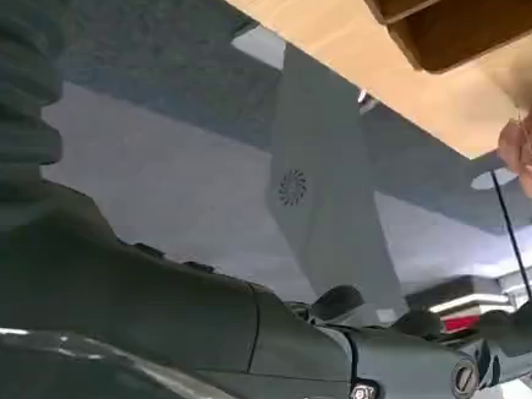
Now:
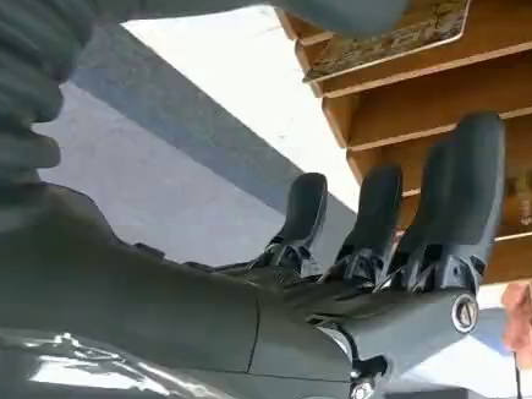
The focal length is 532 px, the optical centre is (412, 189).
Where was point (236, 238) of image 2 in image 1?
[215, 181]
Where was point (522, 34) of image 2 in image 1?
out of view
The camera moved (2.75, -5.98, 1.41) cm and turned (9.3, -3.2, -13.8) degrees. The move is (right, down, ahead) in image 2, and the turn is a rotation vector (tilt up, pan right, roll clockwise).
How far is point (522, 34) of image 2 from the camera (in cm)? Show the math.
In image 1: out of view, so can't triangulate
Depth ≈ 18.9 cm
